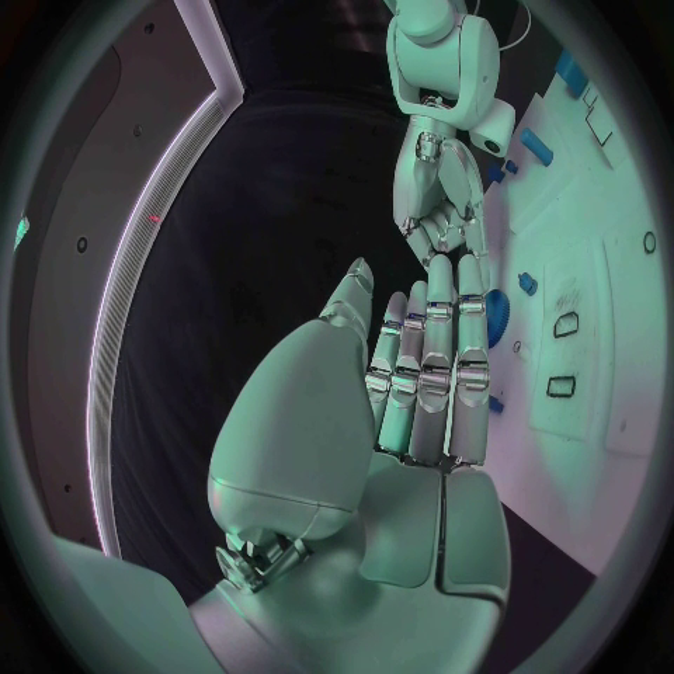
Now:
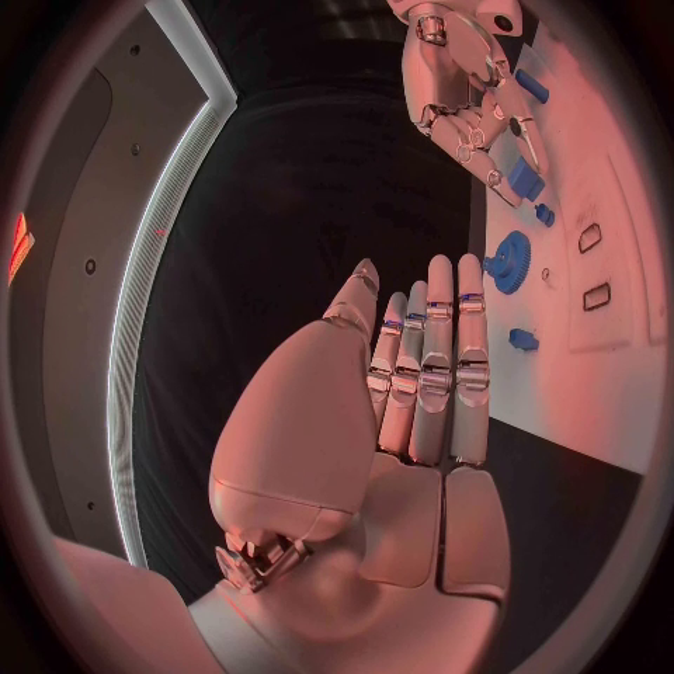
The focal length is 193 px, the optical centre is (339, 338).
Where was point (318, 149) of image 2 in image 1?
[319, 159]
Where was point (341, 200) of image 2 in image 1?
[337, 215]
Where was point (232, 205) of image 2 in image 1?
[229, 203]
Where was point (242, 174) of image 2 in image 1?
[241, 172]
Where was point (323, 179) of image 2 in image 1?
[321, 190]
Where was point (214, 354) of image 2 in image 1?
[199, 351]
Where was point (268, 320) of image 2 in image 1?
[255, 326]
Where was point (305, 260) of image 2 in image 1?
[296, 270]
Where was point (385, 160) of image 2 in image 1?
[384, 181]
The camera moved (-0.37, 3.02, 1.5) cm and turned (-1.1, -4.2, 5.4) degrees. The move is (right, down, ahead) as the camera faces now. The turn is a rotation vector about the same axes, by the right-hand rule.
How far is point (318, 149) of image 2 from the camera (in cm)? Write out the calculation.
Same point in image 1: (319, 159)
Lens distortion: too large to triangulate
Depth ≈ 73.3 cm
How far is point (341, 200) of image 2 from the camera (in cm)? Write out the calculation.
Same point in image 1: (337, 215)
Lens distortion: too large to triangulate
Depth ≈ 69.7 cm
